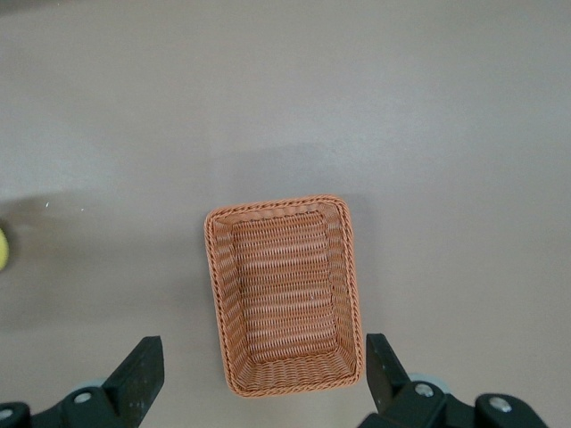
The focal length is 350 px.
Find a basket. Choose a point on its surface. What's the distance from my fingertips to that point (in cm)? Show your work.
Where the fingertips would meet: at (264, 341), depth ≈ 16.4 cm
Basket: at (282, 263), depth ≈ 64.2 cm
Forward = object depth - fingertip depth = 64.2 - 16.4 = 47.8 cm
Right of the fingertips ≈ 0.1 cm
Down from the fingertips ≈ 3.0 cm
Distance = √(forward² + right² + down²) = √(47.8² + 0.1² + 3.0²) = 47.9 cm
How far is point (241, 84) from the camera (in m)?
0.613
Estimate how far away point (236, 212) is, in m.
0.596
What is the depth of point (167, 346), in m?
0.659
